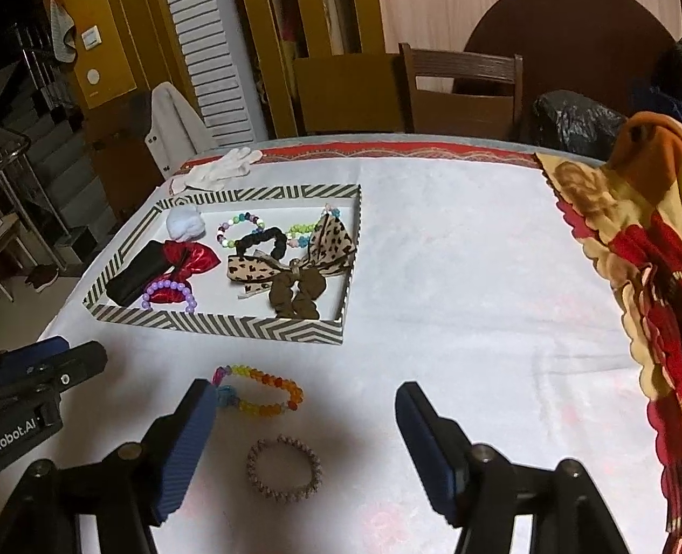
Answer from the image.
Determine the distance from the surface at <341, 49> to the surface at <117, 192>. I need it in inches.
Answer:
They're about 39.0in apart.
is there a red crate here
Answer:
No.
So how far away from us is the striped tray seen at <221, 328> in this picture in inches?
Answer:
12.0in.
